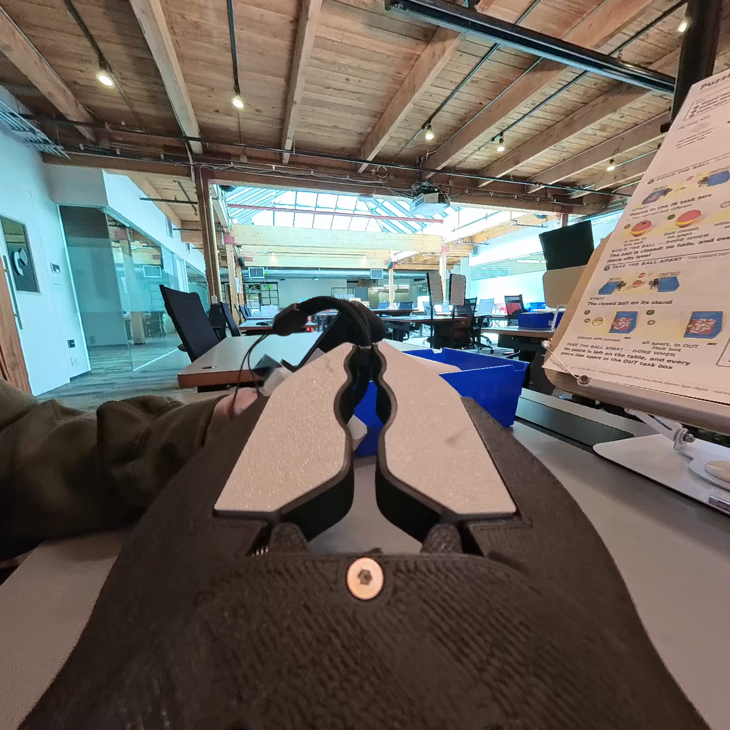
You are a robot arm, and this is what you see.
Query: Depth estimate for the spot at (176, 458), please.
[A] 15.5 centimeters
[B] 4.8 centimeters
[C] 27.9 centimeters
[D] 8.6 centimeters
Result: C
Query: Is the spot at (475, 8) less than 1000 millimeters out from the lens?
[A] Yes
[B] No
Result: B
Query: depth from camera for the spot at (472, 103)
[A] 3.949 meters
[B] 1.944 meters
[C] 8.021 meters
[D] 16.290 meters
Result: A
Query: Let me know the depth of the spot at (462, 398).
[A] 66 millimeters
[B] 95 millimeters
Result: B
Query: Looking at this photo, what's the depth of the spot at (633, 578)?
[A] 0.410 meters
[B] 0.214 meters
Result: B
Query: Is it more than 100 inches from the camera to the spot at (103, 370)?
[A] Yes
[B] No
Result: A
